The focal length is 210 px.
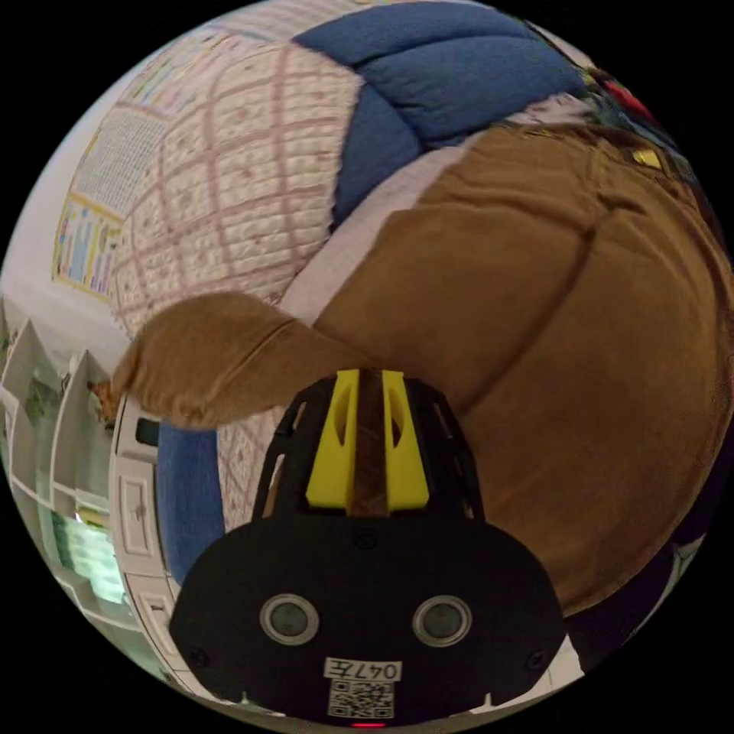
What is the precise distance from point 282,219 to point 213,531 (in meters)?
1.234

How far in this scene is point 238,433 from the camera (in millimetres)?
740

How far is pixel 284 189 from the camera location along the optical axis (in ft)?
1.505

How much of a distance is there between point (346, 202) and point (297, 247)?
22.2 cm

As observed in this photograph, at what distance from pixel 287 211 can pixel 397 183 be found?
35.2 cm

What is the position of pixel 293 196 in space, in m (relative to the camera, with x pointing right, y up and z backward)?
(-0.238, 0.529, -0.484)

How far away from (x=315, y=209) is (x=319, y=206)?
15mm

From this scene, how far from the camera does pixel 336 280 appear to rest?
54.0 cm

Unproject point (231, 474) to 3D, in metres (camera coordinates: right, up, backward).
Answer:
(-0.590, -0.421, -0.715)

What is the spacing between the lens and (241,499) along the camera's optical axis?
626 mm

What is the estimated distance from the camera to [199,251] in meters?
0.516

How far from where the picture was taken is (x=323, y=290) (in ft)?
1.845

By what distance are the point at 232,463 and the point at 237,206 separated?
946mm

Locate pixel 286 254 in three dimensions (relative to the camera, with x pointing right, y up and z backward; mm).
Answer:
(-289, 397, -618)

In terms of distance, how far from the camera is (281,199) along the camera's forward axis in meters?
0.478

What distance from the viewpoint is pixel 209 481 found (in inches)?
29.22

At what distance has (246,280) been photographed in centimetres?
62.5
